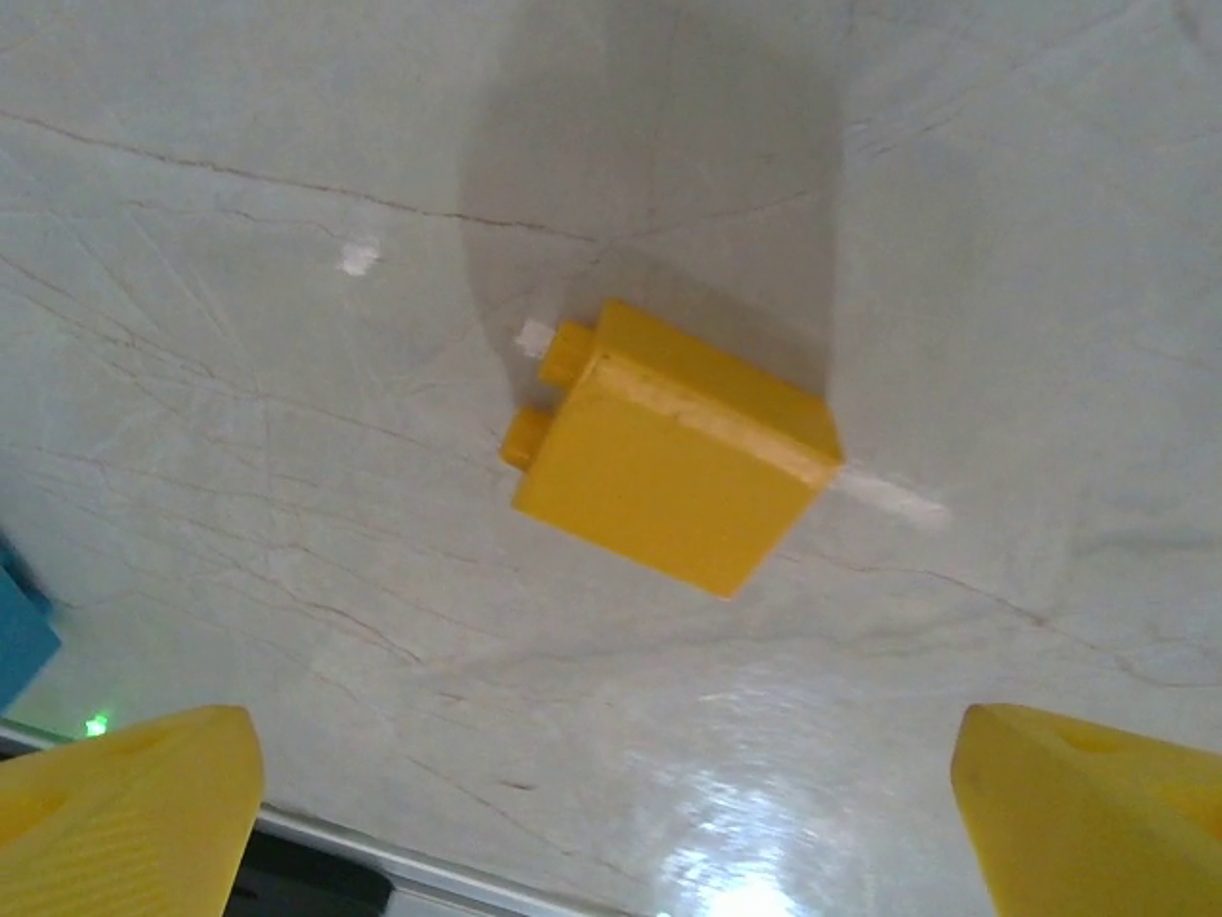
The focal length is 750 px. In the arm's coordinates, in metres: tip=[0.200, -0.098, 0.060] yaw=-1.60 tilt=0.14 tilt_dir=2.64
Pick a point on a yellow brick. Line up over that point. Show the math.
Yellow brick: at (673, 444)
Where the gripper would land: (616, 576)
Offset right in the picture: about 0.008 m
Offset up in the picture: about 0.025 m
Picture right, in the arm's axes = (cos(yaw), sin(yaw)) = (cos(-1.60), sin(-1.60)) = (-0.029, -1.000)
Picture up, in the arm's axes = (-sin(yaw), cos(yaw)) = (1.000, -0.029)
Move = offset right * picture right + offset up * picture up = 0.008 * (-0.029, -1.000) + 0.025 * (1.000, -0.029) = (0.025, -0.009) m
Target = tip + move = (0.200, -0.098) + (0.025, -0.009) = (0.225, -0.107) m
Distance to move = sqrt(0.025^2 + (-0.009)^2) = 0.027 m
Lined up to begin with (within 0.02 m)? 0.027 >= 0.02, so no
